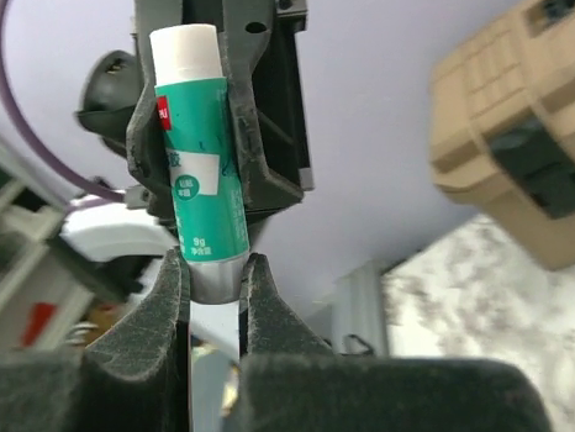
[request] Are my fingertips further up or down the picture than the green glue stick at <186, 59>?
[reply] down
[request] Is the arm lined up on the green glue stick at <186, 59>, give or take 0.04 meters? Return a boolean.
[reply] false
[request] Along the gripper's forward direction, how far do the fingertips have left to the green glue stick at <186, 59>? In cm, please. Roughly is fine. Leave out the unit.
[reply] 2
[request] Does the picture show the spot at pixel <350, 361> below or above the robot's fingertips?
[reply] below
